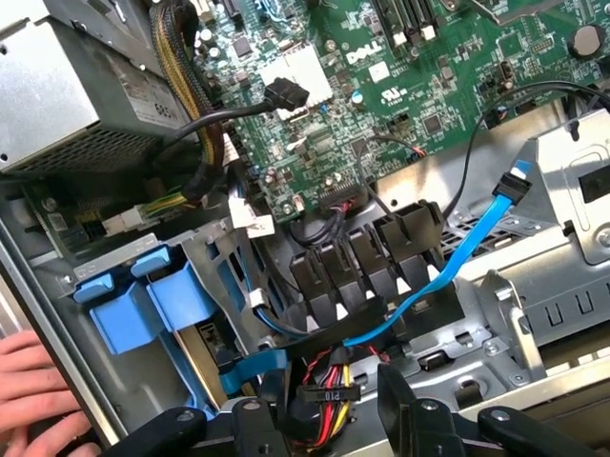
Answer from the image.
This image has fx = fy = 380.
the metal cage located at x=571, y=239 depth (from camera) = 22.5cm.
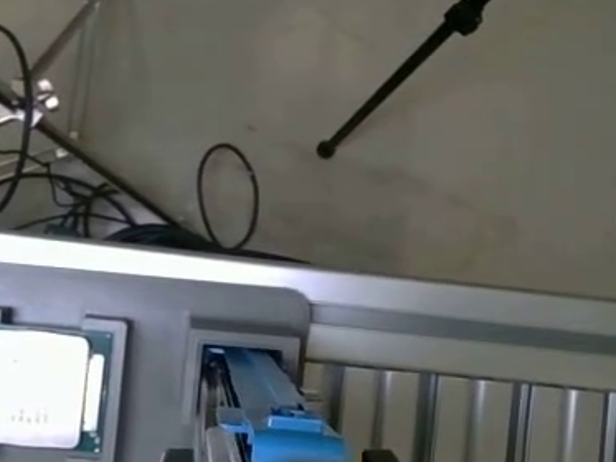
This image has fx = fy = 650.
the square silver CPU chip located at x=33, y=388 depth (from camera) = 23.2cm.
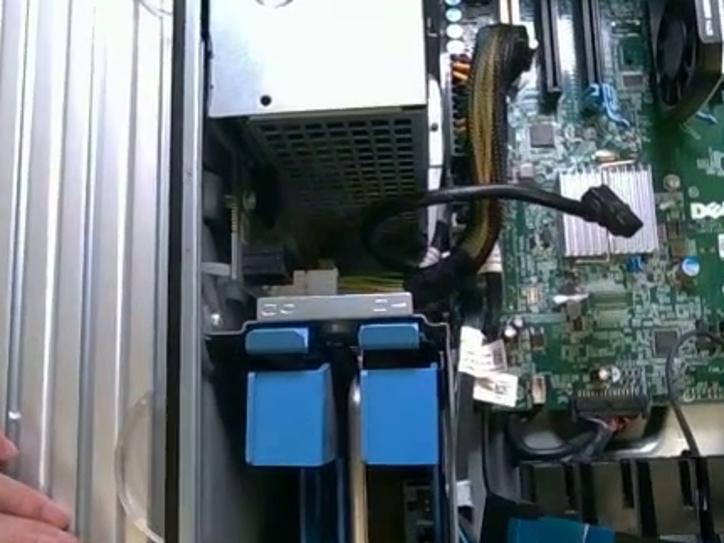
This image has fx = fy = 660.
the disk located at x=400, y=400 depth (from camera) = 17.9cm.
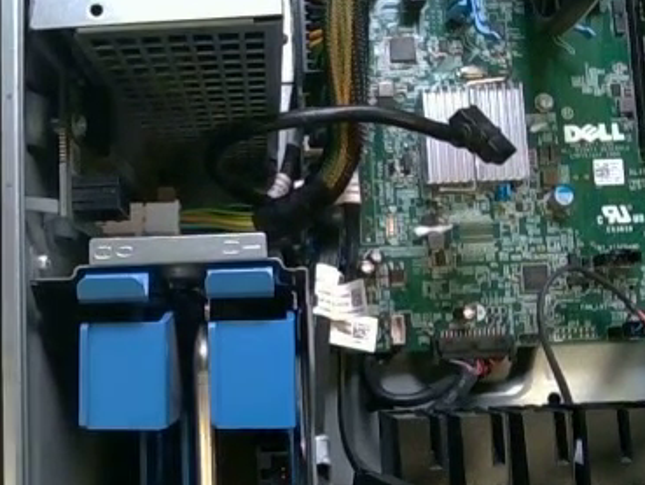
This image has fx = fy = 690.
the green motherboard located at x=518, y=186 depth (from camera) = 31.8cm.
